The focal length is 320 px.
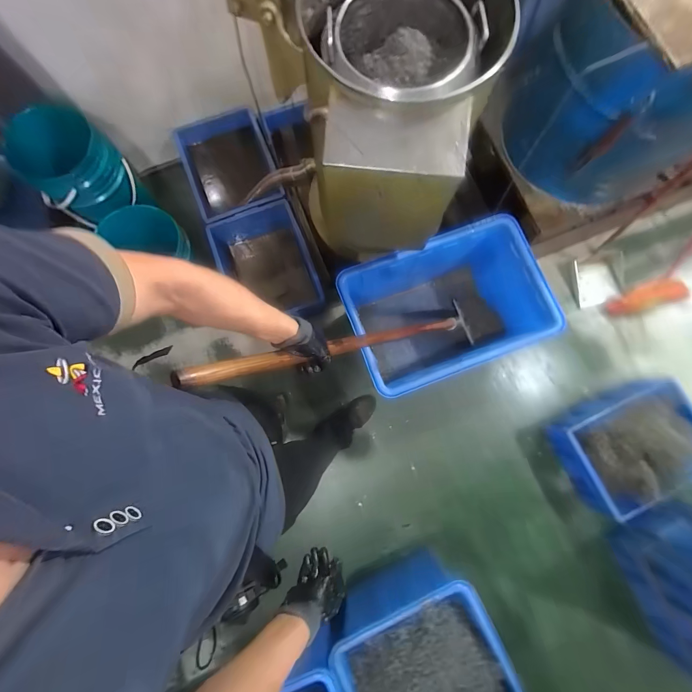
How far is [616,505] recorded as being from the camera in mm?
1112

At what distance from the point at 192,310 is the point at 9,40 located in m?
1.426

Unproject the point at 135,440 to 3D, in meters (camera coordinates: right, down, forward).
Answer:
(-0.171, 0.077, 0.257)

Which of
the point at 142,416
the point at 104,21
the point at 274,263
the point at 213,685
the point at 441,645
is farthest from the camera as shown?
the point at 274,263

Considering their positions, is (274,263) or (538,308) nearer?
(538,308)

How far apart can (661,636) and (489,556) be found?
63.4 centimetres

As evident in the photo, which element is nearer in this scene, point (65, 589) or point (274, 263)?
point (65, 589)

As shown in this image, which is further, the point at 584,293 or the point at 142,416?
the point at 584,293

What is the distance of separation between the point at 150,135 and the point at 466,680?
2258mm

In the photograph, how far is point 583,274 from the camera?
142.4 cm

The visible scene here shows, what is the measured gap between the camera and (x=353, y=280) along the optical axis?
1.126 metres

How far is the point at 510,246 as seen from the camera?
46.12 inches

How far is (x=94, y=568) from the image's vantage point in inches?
6.87

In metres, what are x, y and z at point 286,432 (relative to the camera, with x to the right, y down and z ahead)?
(-0.248, 0.361, 1.317)

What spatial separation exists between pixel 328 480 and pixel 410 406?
439mm

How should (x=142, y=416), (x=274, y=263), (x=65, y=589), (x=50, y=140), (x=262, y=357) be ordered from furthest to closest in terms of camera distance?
(x=274, y=263), (x=50, y=140), (x=262, y=357), (x=142, y=416), (x=65, y=589)

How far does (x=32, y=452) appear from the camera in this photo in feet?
0.580

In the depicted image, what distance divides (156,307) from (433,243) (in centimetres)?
94.6

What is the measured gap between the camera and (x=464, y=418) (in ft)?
4.040

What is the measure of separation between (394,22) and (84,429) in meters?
1.191

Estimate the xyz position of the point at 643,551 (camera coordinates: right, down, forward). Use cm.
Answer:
(102.1, 70.3, 108.3)

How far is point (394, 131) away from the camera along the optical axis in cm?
69.5

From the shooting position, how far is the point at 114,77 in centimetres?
118.3
